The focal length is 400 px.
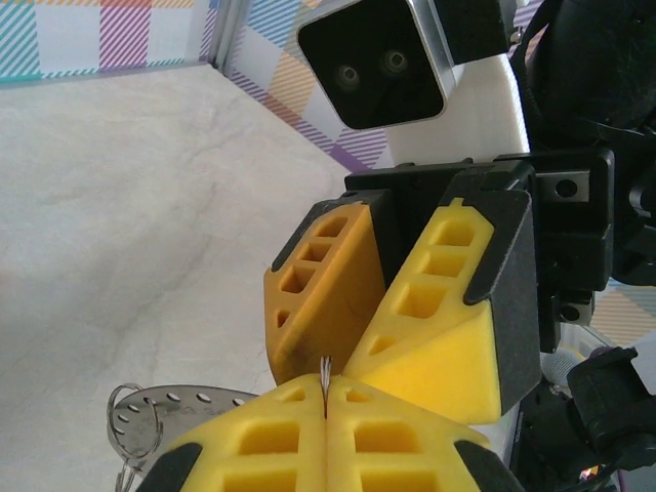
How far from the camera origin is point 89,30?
0.562m

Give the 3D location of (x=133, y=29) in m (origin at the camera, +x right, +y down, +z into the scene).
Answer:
(-0.292, -0.338, 0.618)

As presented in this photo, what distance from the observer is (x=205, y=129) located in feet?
1.955

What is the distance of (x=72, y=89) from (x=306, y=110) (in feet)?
1.294

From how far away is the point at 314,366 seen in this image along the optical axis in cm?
11.6

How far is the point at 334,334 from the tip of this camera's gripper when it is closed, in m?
0.031

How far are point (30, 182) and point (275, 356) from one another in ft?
1.386

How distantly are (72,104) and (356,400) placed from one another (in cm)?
58.4

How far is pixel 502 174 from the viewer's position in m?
0.116

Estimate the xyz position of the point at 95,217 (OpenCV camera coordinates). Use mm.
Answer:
(-232, -30, 409)

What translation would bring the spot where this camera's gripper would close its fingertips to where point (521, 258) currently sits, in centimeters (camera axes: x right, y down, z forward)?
(4.8, -3.2, 0.4)

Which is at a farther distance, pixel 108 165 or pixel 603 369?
pixel 108 165

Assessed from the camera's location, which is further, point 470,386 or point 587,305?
point 587,305

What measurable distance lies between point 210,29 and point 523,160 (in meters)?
0.782

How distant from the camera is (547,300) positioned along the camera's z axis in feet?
0.443

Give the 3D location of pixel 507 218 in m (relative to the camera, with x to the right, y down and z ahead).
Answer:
(0.047, -0.007, 0.101)

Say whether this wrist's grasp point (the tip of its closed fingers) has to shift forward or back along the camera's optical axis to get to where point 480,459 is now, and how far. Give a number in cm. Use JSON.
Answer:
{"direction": "back", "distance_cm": 3.5}

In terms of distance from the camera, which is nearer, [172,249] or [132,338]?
[132,338]

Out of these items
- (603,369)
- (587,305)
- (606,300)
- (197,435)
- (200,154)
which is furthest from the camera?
(606,300)

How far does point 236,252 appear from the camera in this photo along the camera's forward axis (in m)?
0.458

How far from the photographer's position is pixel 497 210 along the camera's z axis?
0.343ft

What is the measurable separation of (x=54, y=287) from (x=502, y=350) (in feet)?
1.219

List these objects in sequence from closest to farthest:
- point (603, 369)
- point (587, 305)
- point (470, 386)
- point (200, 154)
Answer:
point (470, 386) → point (587, 305) → point (603, 369) → point (200, 154)

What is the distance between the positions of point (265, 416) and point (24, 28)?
632 millimetres

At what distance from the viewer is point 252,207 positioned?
1.714 ft

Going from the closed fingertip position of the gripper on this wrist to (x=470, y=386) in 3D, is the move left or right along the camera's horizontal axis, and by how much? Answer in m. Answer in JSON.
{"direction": "right", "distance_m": 0.032}

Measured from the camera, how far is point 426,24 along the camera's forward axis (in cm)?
11.4
